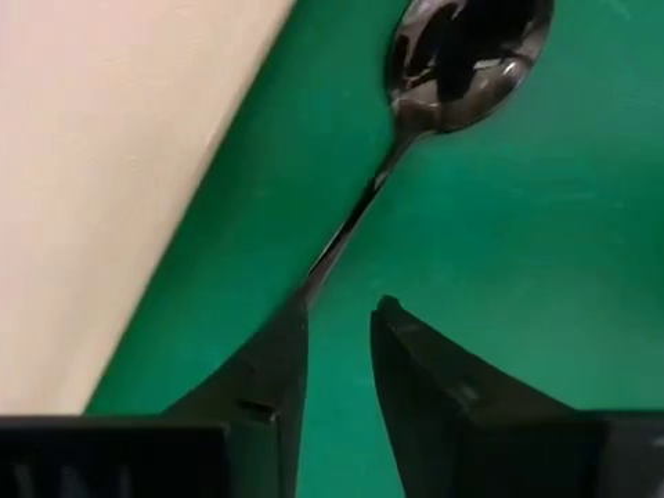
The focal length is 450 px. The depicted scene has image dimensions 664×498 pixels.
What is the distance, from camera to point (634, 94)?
13.9cm

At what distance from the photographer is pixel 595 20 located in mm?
135

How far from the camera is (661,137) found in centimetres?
14.2

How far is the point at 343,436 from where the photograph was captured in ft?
0.56

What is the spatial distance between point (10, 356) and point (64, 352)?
0.02 m

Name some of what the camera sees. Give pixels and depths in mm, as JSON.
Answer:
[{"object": "spoon", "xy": [454, 62], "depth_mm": 137}]

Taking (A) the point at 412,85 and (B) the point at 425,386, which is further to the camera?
(A) the point at 412,85

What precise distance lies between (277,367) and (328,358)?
0.10m

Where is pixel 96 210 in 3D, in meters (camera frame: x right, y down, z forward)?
(-0.083, -0.013, 0.153)

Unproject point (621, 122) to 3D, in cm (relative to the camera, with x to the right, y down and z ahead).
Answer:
(8.8, -3.9, 14.1)

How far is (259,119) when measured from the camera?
145mm

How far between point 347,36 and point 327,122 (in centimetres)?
2.6

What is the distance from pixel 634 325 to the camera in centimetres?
15.8

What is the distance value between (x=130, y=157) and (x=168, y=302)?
0.173 ft

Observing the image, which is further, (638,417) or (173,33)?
(173,33)

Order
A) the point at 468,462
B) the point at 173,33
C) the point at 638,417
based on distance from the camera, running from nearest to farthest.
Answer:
the point at 638,417 < the point at 468,462 < the point at 173,33

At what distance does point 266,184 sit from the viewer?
15.0 cm

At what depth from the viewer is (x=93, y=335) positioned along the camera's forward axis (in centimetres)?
16.5
